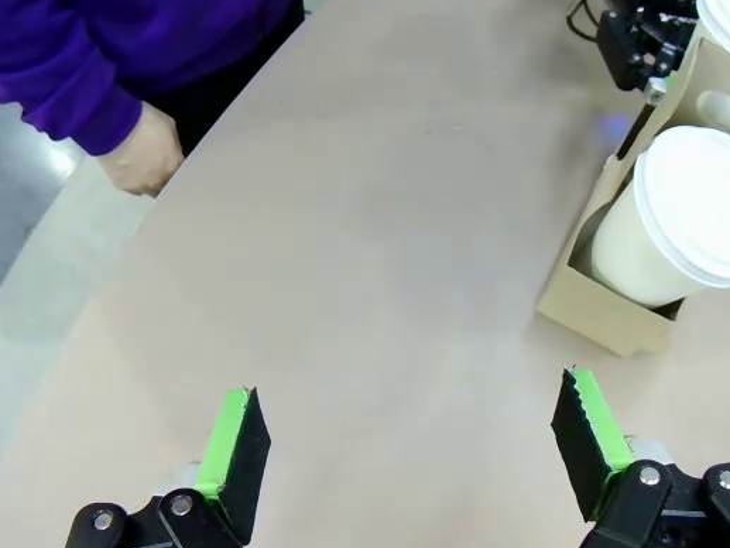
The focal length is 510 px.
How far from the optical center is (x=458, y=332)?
1.267ft

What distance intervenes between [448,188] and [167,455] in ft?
1.064

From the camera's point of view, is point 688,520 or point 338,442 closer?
point 688,520

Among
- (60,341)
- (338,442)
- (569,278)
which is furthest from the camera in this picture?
(60,341)

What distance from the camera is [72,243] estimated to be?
1574 millimetres

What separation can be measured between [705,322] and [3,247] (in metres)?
2.057

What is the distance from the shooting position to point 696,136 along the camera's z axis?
228 mm

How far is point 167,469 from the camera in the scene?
1.210 ft

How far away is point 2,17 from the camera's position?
0.288 metres

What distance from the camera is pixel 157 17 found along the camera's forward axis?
0.414 m

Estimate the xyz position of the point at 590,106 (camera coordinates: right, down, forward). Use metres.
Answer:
(0.222, -0.165, 0.453)

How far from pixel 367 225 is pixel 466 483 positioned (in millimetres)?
222

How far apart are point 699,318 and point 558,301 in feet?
0.469

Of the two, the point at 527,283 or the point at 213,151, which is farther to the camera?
the point at 213,151

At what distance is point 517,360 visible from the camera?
371mm

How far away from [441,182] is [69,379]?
1.247ft

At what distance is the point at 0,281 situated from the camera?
1548 millimetres

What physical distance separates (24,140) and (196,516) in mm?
2238

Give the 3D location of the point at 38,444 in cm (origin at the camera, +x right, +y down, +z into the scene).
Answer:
(-30.1, 15.7, 38.6)

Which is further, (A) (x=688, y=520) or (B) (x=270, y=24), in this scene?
(B) (x=270, y=24)

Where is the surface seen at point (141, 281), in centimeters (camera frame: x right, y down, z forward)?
(-20.3, 0.8, 43.6)

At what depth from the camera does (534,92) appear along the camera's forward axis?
466 mm

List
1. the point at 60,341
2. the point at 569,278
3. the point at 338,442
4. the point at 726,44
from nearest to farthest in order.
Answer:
the point at 726,44 → the point at 569,278 → the point at 338,442 → the point at 60,341
